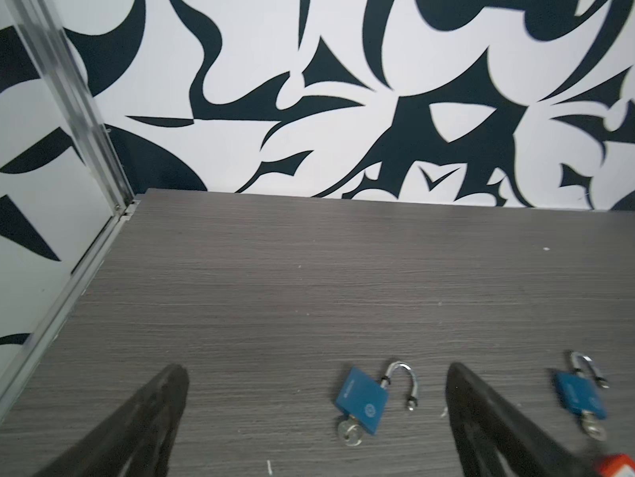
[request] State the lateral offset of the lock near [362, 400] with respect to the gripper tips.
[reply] right 5.2 cm
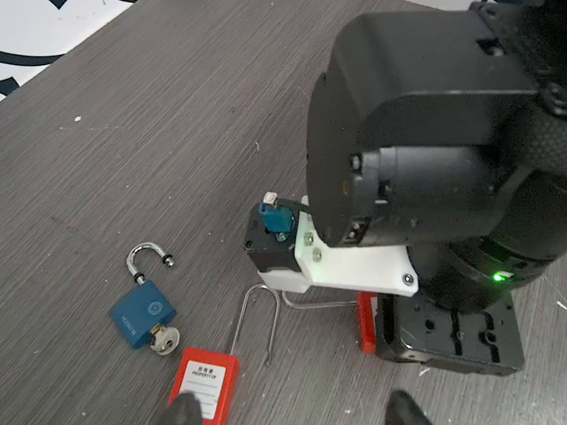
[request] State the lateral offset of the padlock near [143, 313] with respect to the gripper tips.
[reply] left 10.9 cm
